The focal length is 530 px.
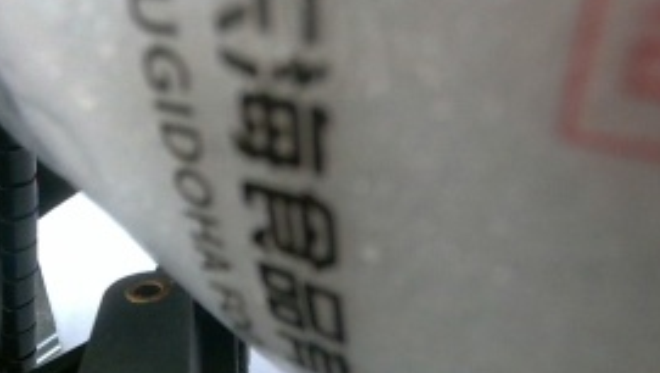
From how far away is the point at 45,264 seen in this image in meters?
0.302

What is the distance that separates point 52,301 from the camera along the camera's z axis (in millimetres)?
280

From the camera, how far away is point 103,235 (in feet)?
0.997

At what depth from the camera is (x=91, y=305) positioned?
0.269 meters

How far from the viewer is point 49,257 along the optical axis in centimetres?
30.5

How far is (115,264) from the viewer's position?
11.18 inches
